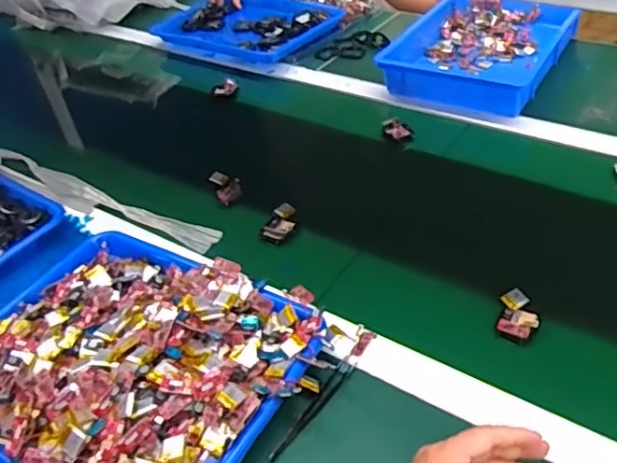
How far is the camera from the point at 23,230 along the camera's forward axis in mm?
767

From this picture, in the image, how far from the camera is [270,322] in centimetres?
59.6

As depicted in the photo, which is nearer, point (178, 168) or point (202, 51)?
point (202, 51)

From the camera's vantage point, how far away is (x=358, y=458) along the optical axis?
0.50 m

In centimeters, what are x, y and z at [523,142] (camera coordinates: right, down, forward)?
(28.5, -11.9, 77.3)

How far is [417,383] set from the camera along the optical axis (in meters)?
0.57

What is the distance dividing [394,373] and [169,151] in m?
1.11

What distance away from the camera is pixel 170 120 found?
1.54m

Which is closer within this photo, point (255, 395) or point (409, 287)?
point (255, 395)

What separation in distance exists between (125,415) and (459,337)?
30.4cm

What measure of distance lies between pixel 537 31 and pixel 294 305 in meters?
0.73

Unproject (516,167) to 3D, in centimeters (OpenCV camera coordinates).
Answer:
(26.9, -8.3, 75.5)

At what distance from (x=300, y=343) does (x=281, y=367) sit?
0.03 meters

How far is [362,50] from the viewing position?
3.433ft

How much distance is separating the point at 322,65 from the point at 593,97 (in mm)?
449

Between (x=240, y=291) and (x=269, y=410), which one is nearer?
(x=269, y=410)

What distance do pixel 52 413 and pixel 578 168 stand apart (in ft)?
2.03

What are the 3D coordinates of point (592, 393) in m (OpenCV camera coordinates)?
(0.257, 0.146, 0.537)

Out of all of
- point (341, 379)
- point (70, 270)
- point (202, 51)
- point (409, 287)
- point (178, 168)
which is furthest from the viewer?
point (178, 168)

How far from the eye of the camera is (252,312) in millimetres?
605

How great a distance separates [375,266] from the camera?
26.19 inches

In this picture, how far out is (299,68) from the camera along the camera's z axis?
3.356 ft

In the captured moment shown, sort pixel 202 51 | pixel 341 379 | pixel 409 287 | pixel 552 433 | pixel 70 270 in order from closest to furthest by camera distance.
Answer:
pixel 552 433 < pixel 341 379 < pixel 409 287 < pixel 70 270 < pixel 202 51
